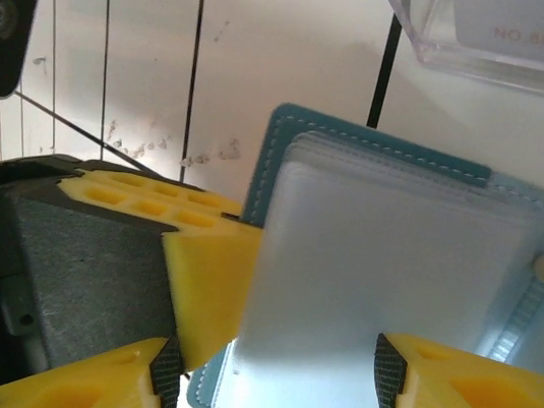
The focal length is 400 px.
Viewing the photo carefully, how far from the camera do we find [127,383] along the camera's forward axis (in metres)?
0.067

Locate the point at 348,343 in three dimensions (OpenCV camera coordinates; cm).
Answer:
(1.9, 3.5, 10.2)

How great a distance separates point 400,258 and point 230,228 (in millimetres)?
42

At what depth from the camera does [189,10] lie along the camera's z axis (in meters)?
0.187

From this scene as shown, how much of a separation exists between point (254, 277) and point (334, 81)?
0.071 metres

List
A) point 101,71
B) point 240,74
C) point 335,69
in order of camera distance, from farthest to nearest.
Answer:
point 101,71 > point 240,74 > point 335,69

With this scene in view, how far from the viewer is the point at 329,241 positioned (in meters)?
0.099

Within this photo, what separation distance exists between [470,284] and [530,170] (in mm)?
31

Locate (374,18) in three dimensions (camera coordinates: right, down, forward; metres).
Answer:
(0.031, -0.056, 0.121)

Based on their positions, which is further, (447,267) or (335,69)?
(335,69)

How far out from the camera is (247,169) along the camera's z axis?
6.64 inches

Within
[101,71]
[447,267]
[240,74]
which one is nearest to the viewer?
[447,267]

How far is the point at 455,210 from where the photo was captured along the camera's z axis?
0.298 feet

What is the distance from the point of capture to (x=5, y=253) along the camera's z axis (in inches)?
3.51

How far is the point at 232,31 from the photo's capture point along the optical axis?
0.167 meters

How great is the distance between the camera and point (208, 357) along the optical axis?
0.317 ft

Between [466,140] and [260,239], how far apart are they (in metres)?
0.060

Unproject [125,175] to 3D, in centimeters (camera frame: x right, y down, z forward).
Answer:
(-4.6, -0.9, 12.6)

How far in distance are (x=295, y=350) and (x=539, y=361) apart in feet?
0.195

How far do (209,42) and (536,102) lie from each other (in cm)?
13.2

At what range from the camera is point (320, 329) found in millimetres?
103

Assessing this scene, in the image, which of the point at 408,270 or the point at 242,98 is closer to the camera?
the point at 408,270
